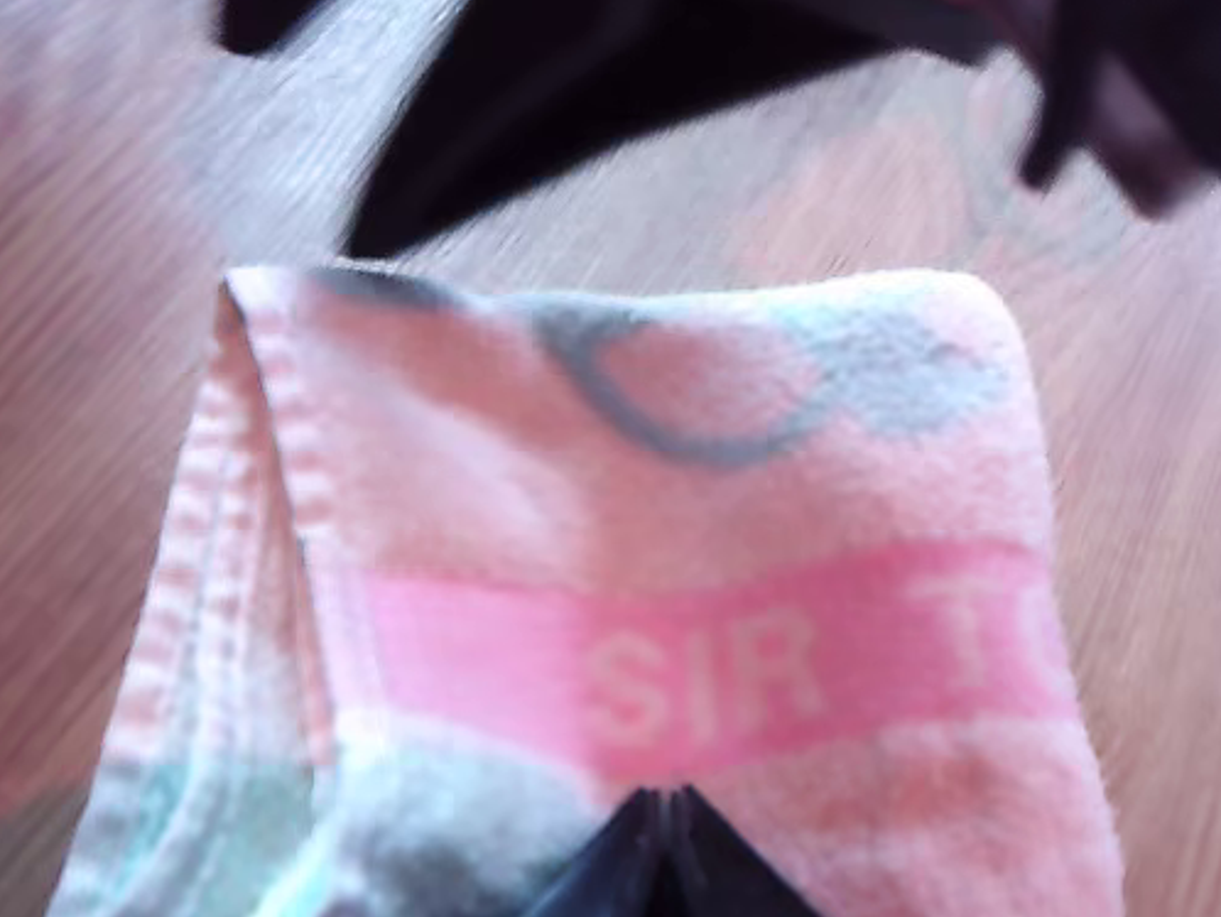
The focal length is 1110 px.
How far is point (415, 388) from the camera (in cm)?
14.1
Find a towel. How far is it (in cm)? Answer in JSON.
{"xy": [516, 557], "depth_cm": 13.3}
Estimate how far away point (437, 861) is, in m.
0.113
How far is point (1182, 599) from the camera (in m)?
0.184
